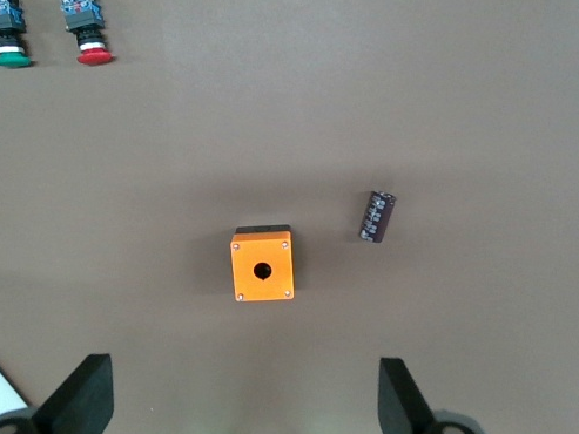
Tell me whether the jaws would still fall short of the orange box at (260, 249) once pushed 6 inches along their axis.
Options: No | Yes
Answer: Yes
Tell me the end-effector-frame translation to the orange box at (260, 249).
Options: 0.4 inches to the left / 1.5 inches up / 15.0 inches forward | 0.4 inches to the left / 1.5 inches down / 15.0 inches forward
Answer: 0.4 inches to the left / 1.5 inches down / 15.0 inches forward
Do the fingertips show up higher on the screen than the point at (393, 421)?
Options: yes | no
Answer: yes
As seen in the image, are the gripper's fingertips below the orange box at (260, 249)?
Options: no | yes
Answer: yes
